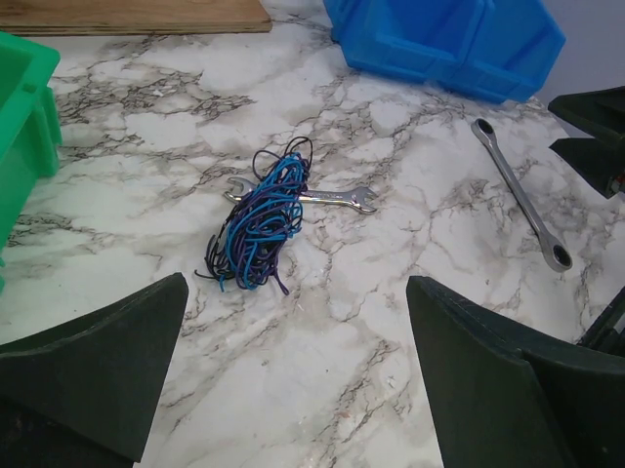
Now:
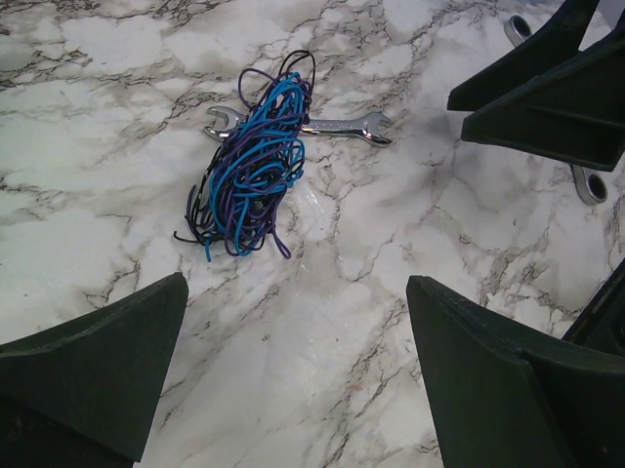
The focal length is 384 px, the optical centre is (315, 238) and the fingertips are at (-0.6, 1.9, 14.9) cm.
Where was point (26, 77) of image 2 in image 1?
[96, 152]
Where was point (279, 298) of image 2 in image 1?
[278, 331]
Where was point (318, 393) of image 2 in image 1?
[309, 416]
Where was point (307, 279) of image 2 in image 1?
[302, 316]
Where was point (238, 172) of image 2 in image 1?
[250, 222]
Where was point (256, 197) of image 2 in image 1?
[262, 242]
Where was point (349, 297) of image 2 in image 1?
[338, 335]
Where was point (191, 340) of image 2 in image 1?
[202, 359]
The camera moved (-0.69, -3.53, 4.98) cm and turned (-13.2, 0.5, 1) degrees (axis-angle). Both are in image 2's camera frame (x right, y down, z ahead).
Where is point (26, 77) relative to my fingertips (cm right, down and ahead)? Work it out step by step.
In image 1: (96, 152)
Lens distortion: small
Corrected for the turn = (96, 152) rotated by (13.2, -0.5, -1) degrees = (71, 56)
Disparity in x = 71 − 26 = 45 px
Pixels from centre = 71 − 315 = -244 px
Depth = (focal length × move right − pixels from centre × move ahead) / disparity = (384 × (-0.69) − (-244) × 4.98) / 45 = (-264.96 − (-1215.12)) / 45 = 950.16 / 45 = 21.1 cm
Right of the camera ≈ -16.1 cm
Down from the camera ≈ -9.0 cm
Offset = (right, down, depth) − fingertips = (-16.1, -9.0, 21.1) − (-0.6, 1.9, 14.9) = (-15.5, -10.9, 6.2) cm
Between the fingers? no
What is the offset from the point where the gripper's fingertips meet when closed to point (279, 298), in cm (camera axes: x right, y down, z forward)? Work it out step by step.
In image 1: (278, 331)
Lens distortion: small
Corrected for the turn = (278, 331) rotated by (13.2, -0.5, -1) degrees = (277, 241)
Disparity in y = 241 − 298 = -57 px
Pixels from centre = 241 − 238 = 3 px
Depth = (focal length × move down − pixels from centre × move ahead) / disparity = (384 × (-3.53) − 3 × 4.98) / (-57) = (-1355.52 − 14.94) / (-57) = -1370.46 / (-57) = 24.0 cm
Right of the camera = (x − centre x) × depth / focal length = (279 − 315) × 24.0 / 384 = -2.2 cm
Down from the camera = (y − centre y) × depth / focal length = (298 − 238) × 24.0 / 384 = 3.8 cm
Offset = (right, down, depth) − fingertips = (-2.2, 3.8, 24.0) − (-0.6, 1.9, 14.9) = (-1.6, 1.9, 9.1) cm
Between the fingers? no
